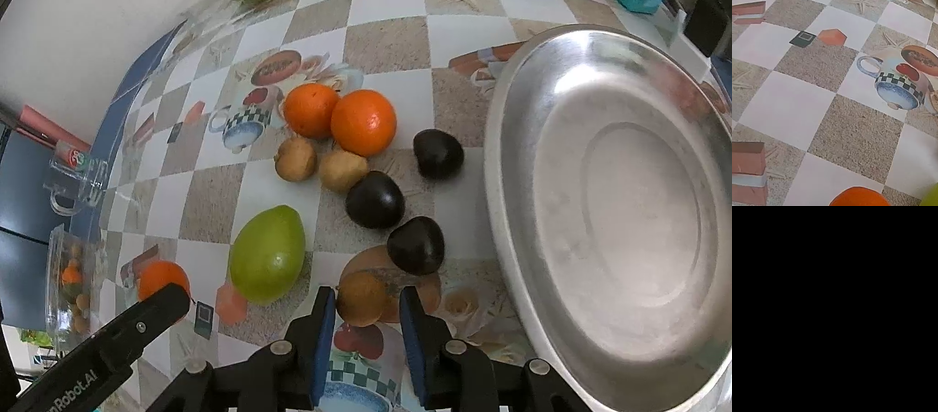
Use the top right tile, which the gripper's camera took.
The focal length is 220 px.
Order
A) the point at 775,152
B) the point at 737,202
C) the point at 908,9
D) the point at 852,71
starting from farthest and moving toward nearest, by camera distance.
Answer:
1. the point at 908,9
2. the point at 852,71
3. the point at 775,152
4. the point at 737,202

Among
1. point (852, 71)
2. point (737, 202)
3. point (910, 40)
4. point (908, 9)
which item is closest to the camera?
point (737, 202)

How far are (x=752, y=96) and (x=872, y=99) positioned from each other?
0.11 m

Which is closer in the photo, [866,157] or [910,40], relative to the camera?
[866,157]

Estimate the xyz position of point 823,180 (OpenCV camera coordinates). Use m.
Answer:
(-0.009, 0.056, 0.156)

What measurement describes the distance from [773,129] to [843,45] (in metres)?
0.12

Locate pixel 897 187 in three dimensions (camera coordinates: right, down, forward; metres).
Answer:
(0.049, 0.065, 0.159)

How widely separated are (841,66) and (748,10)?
0.502 feet

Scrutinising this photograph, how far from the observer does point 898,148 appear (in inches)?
6.95

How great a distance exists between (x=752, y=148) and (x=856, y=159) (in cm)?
8.4

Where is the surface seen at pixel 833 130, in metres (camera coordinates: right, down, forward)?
(-0.001, 0.022, 0.179)

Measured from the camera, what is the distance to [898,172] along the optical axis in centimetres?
16.5

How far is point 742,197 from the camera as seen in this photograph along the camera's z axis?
14.2 centimetres

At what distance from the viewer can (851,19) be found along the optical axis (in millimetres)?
258

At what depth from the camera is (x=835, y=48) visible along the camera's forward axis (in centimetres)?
23.0

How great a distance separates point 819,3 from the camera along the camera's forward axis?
0.27 meters

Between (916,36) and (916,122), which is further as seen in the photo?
(916,36)

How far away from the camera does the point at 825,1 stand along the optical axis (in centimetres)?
27.1

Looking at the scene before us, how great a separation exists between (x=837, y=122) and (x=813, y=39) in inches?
4.06

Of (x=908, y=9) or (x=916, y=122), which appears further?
(x=908, y=9)

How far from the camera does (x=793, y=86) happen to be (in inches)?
7.81

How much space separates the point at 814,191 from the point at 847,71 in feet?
0.38

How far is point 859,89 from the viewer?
204 mm
